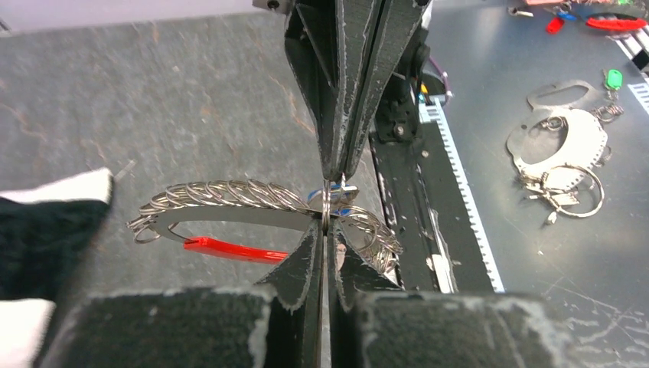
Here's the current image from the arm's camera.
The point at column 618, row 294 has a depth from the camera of 41 cm.
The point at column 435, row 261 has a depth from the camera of 43 cm.
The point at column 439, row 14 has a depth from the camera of 67 cm.
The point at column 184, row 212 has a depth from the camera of 13 cm.
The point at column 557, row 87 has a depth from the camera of 57 cm.
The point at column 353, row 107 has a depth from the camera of 13 cm.
